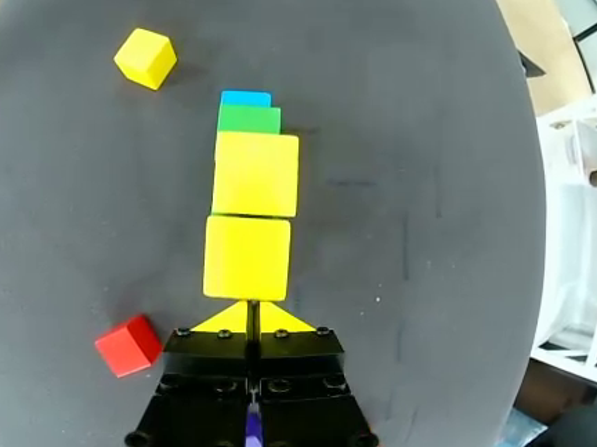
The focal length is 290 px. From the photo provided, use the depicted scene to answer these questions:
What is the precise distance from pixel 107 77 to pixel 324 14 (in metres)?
0.185

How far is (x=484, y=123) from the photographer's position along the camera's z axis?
223 mm

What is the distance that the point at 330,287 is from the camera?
197 mm

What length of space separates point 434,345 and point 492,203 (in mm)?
133

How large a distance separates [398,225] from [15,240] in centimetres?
30.6

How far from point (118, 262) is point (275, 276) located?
0.140 metres

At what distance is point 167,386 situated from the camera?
64mm

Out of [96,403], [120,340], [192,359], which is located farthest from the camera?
[96,403]

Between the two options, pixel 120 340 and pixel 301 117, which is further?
pixel 301 117

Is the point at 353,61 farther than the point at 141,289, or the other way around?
the point at 353,61

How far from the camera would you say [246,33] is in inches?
7.36

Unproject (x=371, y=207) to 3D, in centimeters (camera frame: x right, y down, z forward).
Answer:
(5.1, -1.1, 20.2)

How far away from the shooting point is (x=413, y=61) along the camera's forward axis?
0.691 feet

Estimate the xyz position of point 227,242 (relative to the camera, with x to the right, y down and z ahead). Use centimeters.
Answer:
(-2.3, 0.6, 9.2)

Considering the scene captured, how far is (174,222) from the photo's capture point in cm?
17.9

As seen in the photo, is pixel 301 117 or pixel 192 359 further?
pixel 301 117

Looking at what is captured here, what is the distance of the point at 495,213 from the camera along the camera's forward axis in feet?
0.731

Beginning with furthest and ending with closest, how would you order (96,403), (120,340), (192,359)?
(96,403) → (120,340) → (192,359)

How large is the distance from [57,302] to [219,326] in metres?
0.174

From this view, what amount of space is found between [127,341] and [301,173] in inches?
6.21

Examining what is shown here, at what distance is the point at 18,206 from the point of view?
15.5 cm

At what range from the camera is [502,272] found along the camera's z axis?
22.5 cm

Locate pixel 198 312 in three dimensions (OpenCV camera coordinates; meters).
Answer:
(-0.065, 0.061, 0.182)
